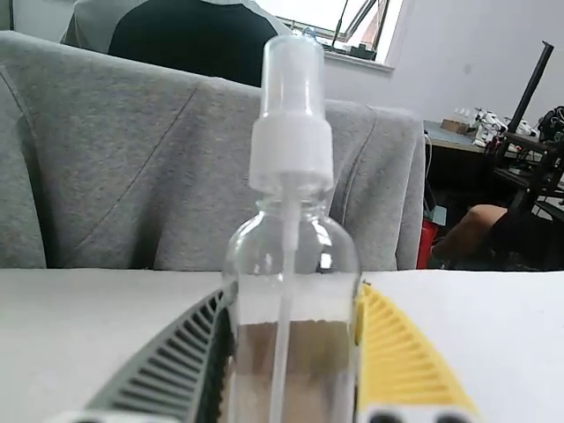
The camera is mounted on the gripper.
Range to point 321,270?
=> about 10.7 cm
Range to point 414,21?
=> about 221.3 cm
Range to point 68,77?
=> about 36.5 cm
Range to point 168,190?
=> about 43.6 cm
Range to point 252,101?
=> about 41.4 cm
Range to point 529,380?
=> about 37.2 cm
